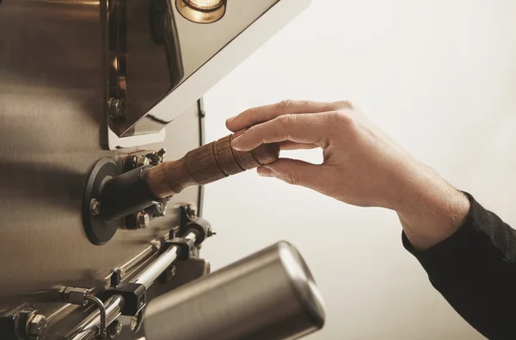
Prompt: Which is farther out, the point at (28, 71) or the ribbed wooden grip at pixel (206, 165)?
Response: ribbed wooden grip at pixel (206, 165)

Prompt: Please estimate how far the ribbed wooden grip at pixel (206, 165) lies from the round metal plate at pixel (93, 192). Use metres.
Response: 0.095

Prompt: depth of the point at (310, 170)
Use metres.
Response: 0.523

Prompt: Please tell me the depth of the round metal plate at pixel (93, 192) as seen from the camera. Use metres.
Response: 0.454

